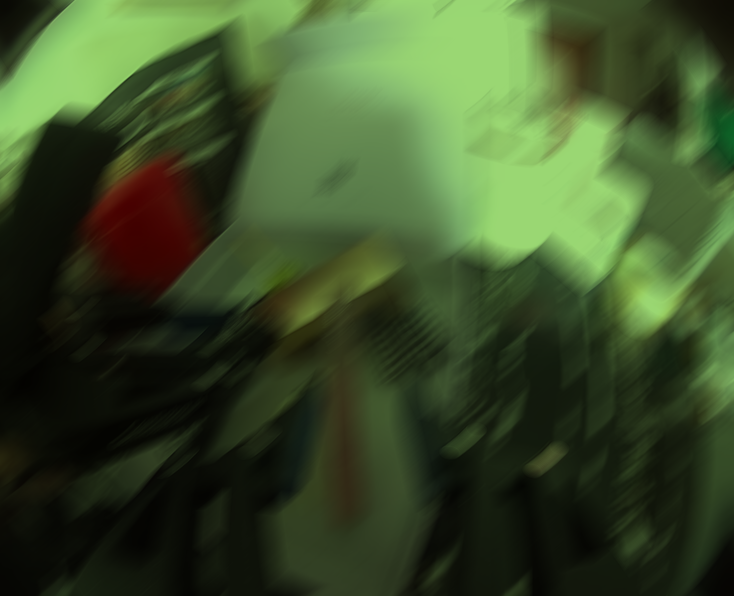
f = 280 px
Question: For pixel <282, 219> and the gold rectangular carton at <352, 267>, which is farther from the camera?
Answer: pixel <282, 219>

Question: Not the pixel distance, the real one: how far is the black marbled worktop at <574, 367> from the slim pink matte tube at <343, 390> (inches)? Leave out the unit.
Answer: 7.2

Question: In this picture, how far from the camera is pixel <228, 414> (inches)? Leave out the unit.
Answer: 7.0

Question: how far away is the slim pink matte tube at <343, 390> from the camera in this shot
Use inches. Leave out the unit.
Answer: 5.4

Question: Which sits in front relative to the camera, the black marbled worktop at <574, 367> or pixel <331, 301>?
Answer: pixel <331, 301>

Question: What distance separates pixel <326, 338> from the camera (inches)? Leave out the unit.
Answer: 7.5

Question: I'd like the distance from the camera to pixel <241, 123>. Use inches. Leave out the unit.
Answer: 8.8

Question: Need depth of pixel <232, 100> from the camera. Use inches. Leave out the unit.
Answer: 7.9

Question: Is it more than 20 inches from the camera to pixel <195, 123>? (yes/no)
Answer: no

